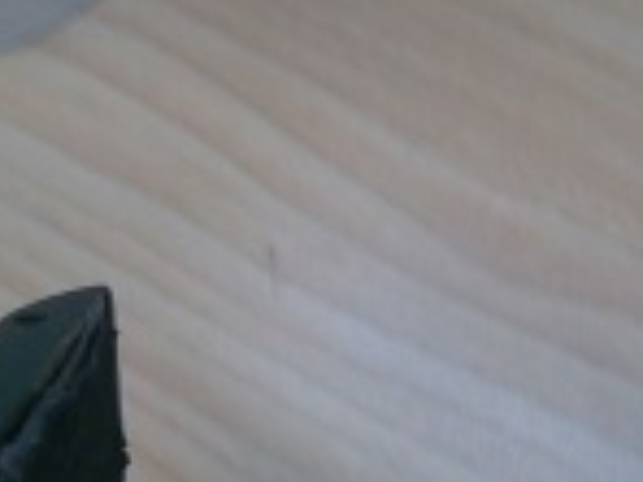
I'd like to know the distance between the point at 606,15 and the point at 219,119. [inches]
3.3 in.
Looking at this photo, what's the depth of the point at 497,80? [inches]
7.5 in.
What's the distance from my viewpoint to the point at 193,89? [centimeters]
19.3 cm.
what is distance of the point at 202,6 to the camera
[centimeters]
20.8 cm.
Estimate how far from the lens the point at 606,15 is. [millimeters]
199 mm.
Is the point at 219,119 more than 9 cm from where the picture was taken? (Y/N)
Y.
